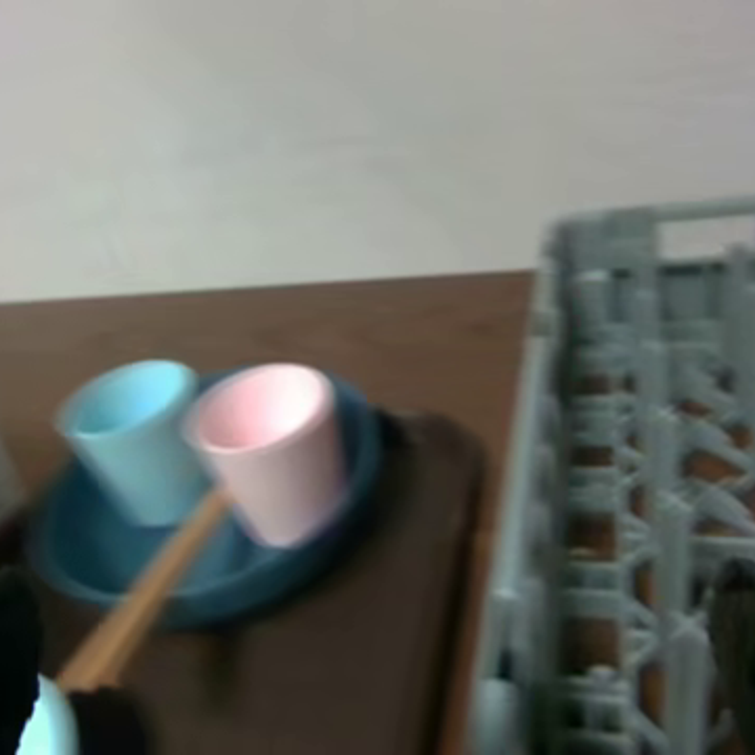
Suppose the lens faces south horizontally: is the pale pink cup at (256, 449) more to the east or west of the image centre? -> east
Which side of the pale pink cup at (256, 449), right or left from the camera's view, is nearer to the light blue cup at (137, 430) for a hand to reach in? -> left
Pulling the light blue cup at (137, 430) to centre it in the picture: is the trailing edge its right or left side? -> left
